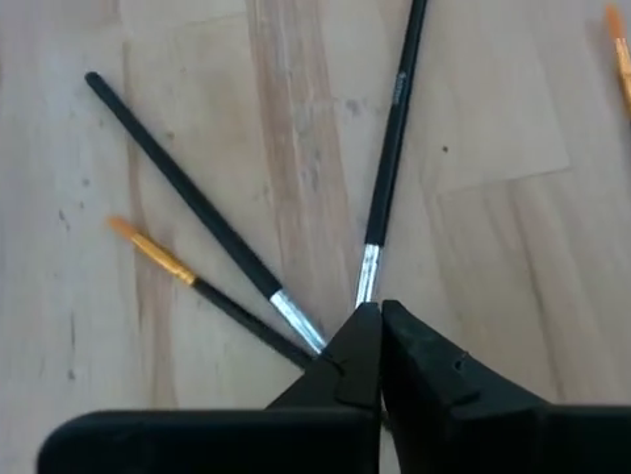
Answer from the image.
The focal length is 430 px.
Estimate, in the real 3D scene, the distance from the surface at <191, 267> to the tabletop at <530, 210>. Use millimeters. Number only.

107

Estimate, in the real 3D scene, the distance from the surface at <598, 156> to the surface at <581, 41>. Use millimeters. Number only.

40

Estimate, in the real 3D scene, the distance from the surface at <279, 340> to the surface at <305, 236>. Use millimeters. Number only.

33

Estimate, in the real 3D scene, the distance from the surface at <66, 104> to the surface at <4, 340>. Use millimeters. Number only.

83

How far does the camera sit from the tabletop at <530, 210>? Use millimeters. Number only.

126

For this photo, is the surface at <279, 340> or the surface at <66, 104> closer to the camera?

surface at <279, 340>

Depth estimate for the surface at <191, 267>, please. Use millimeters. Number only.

137

